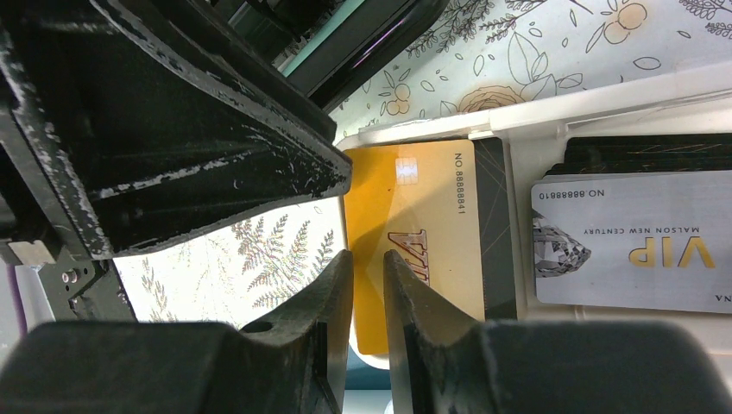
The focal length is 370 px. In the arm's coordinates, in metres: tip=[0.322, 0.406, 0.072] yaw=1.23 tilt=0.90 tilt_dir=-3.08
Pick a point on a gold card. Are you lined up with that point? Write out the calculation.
Gold card: at (410, 202)
Where the gripper would land if lowered straight down: (371, 255)
Error right in the picture ≈ 0.014 m
Error up in the picture ≈ 0.022 m
Picture right, in the arm's axes = (cos(yaw), sin(yaw)) = (cos(1.23), sin(1.23)) = (0.334, 0.942)
Picture up, in the arm's axes = (-sin(yaw), cos(yaw)) = (-0.942, 0.334)
Move = error right × picture right + error up × picture up = 0.014 × (0.334, 0.942) + 0.022 × (-0.942, 0.334) = (-0.016, 0.021) m
New position = tip + move = (0.322, 0.406) + (-0.016, 0.021) = (0.306, 0.427) m
Distance to move = √((-0.016)² + 0.021²) = 0.026 m
Lined up (within 0.02 m)? 0.026 ≥ 0.02, so no
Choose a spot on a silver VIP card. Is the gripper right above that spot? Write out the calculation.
Silver VIP card: at (634, 241)
Where the gripper would land if lowered straight down: (371, 255)
Error right in the picture ≈ 0.097 m
Error up in the picture ≈ 0.006 m
Picture right, in the arm's axes = (cos(yaw), sin(yaw)) = (cos(1.23), sin(1.23)) = (0.334, 0.942)
Picture up, in the arm's axes = (-sin(yaw), cos(yaw)) = (-0.942, 0.334)
Move = error right × picture right + error up × picture up = 0.097 × (0.334, 0.942) + 0.006 × (-0.942, 0.334) = (0.027, 0.093) m
New position = tip + move = (0.322, 0.406) + (0.027, 0.093) = (0.349, 0.499) m
Distance to move = √(0.027² + 0.093²) = 0.097 m
Lined up (within 0.02 m)? 0.097 ≥ 0.02, so no
